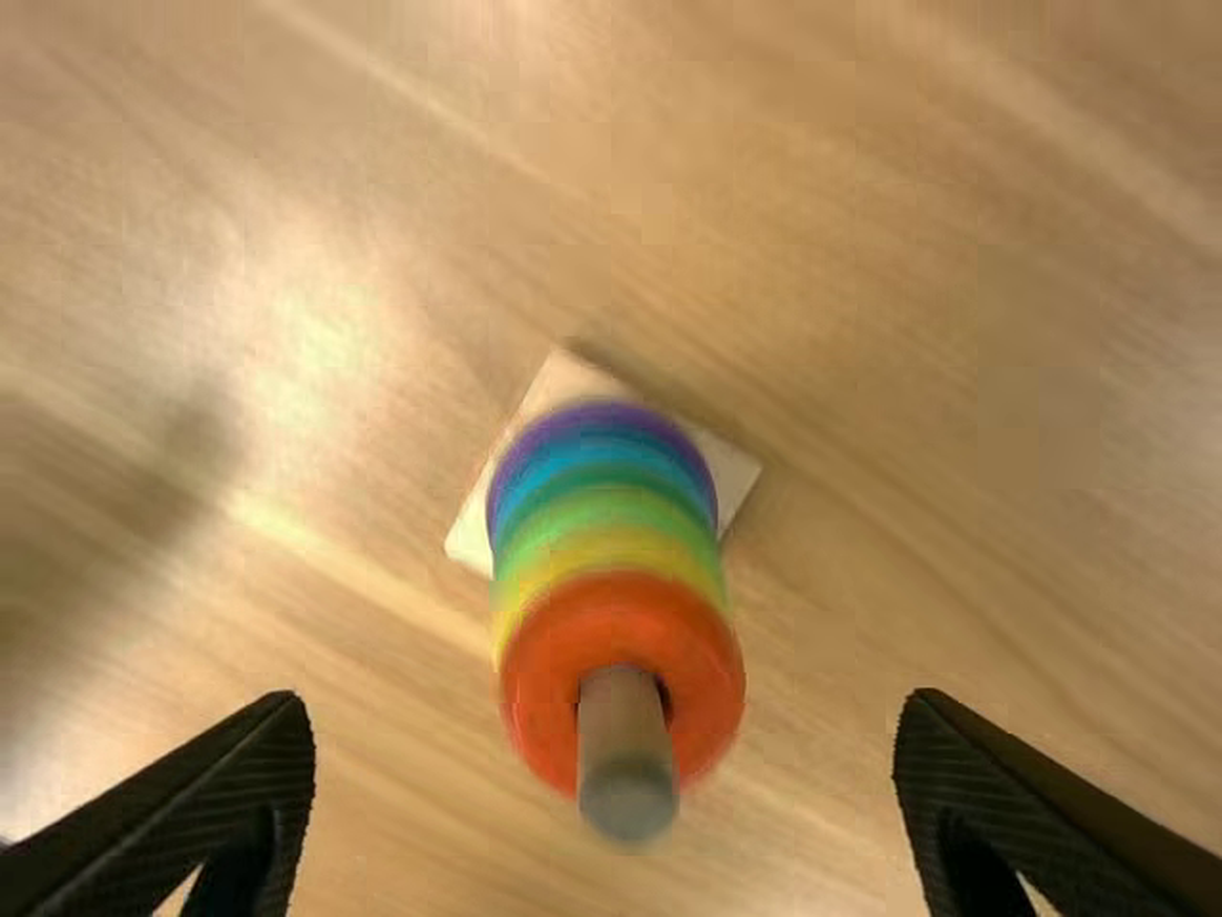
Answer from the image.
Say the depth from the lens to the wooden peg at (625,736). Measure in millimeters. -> 110 mm
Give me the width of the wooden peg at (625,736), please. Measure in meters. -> 0.013 m
